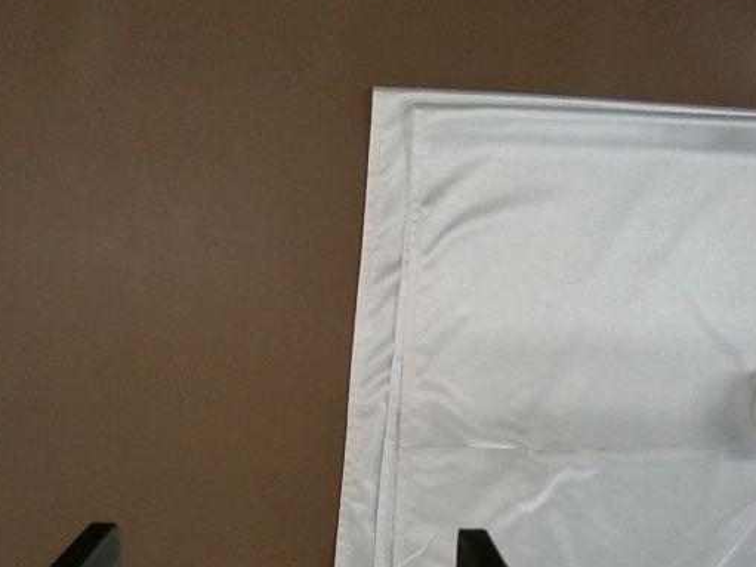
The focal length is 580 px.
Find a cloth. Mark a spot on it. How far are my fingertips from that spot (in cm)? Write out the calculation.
Where the fingertips would meet: at (289, 554), depth: about 16.4 cm
Cloth: at (576, 290), depth: about 59.5 cm
Forward = object depth - fingertip depth = 59.5 - 16.4 = 43.1 cm
Right of the fingertips: about 27.1 cm
Down from the fingertips: about -11.1 cm
Total distance = sqrt(forward^2 + right^2 + down^2) = sqrt(43.1^2 + 27.1^2 + (-11.1)^2) = 52.1 cm
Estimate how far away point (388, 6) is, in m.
0.57
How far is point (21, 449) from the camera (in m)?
0.62
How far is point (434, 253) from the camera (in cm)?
59.4
